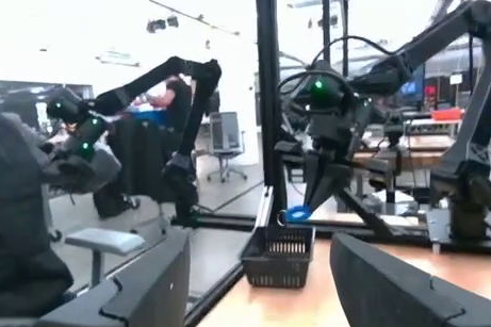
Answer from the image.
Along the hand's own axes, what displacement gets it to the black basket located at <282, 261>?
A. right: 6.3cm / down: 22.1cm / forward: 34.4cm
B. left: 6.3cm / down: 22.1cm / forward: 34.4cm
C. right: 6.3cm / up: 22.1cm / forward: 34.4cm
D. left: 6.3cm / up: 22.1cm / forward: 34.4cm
A
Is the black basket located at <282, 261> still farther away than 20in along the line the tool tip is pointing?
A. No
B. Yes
A
